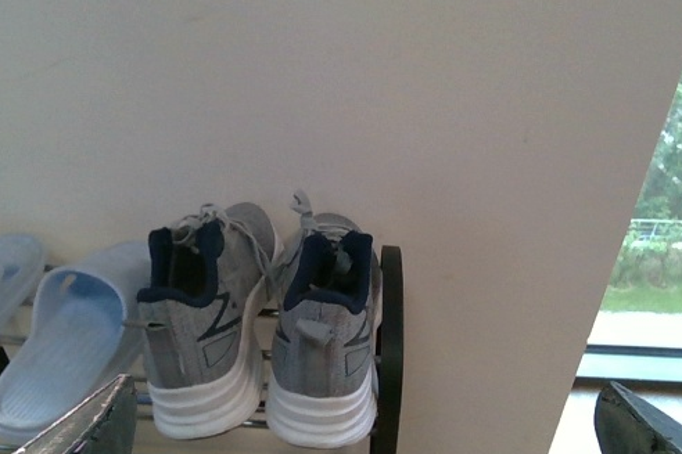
the sneakers left/right from fingers (cm; positive means right) = -9.2
